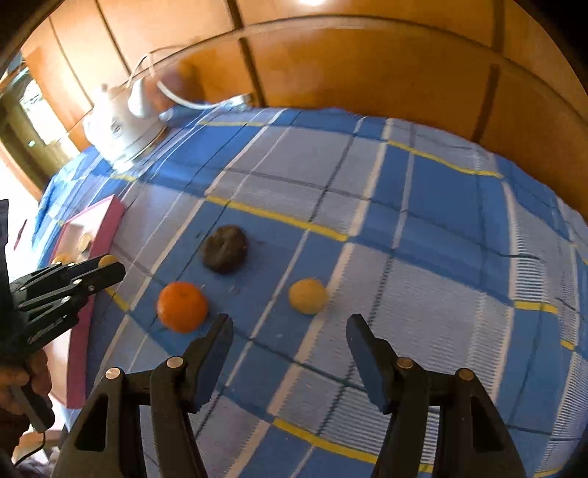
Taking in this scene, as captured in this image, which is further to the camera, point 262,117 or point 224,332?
point 262,117

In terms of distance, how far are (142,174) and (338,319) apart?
0.37 meters

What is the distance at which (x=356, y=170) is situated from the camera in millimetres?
223

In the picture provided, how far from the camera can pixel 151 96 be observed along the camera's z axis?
0.40 metres

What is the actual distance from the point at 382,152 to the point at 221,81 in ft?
1.12

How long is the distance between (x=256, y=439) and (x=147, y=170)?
396 mm

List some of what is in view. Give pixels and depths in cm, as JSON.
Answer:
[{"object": "small yellow fruit", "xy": [308, 296], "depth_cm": 15.4}, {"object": "box", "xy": [110, 221], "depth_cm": 24.0}, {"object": "orange", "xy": [183, 307], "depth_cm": 15.1}]

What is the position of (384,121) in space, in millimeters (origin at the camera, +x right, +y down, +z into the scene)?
(136, -194, 260)

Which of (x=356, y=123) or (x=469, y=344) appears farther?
(x=356, y=123)

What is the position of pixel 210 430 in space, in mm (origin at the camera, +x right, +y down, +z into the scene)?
(-61, 133, 128)

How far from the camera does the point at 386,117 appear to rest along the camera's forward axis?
10.84 inches

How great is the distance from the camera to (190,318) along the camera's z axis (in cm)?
15.2

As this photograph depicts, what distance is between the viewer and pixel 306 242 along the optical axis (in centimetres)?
19.4

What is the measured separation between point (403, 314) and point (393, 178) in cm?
14.3

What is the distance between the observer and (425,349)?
134 mm

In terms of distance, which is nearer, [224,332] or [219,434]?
[224,332]

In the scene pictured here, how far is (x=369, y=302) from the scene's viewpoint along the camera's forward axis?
0.16 metres

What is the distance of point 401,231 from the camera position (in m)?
0.18
